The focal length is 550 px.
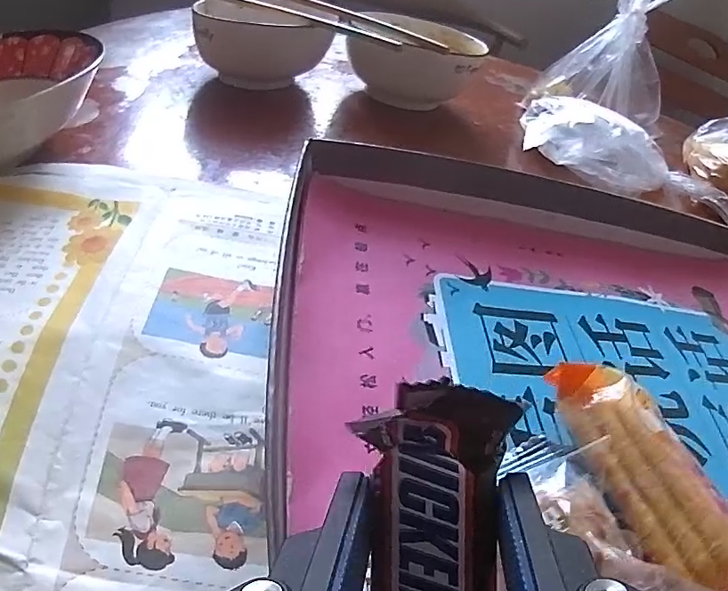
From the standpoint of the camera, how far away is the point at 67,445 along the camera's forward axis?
150mm

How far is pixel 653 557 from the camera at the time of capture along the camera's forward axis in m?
0.118

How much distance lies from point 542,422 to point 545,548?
0.337 feet

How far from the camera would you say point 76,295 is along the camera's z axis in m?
0.198

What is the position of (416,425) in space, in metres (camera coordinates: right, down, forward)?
(0.011, 0.027, 0.113)

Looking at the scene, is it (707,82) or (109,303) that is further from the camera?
(707,82)

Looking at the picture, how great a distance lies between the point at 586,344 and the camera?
217 mm

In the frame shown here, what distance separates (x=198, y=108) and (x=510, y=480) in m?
0.332

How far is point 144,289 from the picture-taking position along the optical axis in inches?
8.17

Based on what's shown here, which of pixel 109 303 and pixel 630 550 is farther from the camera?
pixel 109 303

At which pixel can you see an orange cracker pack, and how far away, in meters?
(648,487), 0.133 meters

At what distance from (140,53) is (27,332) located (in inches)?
13.75

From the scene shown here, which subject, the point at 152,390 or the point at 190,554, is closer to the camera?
the point at 190,554

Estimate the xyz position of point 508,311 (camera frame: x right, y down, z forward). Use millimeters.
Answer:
(60, 6, 224)

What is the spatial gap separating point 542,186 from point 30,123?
270mm

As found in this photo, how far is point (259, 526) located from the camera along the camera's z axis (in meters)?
0.145

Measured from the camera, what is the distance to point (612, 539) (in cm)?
11.8

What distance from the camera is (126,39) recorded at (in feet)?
1.524

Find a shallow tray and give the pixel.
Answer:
[310, 166]
